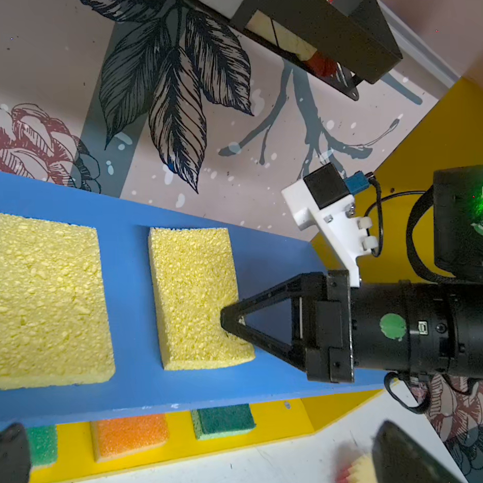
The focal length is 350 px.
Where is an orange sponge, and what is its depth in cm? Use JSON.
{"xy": [130, 437], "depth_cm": 32.3}
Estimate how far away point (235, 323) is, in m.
0.285
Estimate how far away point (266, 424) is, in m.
0.431
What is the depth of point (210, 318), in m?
0.291
